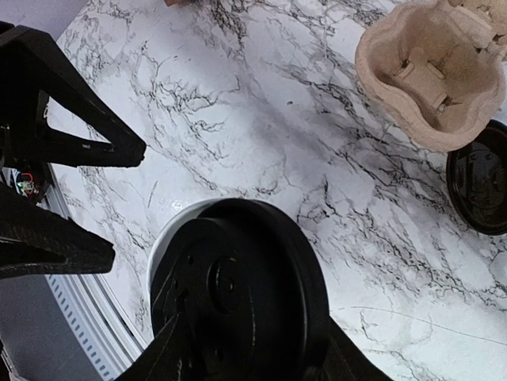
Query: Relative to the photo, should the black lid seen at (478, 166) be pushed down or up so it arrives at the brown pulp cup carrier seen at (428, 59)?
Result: Up
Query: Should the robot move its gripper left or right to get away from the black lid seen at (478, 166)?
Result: Left
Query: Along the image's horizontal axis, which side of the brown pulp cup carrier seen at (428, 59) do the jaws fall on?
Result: Left
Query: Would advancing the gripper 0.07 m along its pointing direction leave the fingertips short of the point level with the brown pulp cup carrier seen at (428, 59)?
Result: Yes
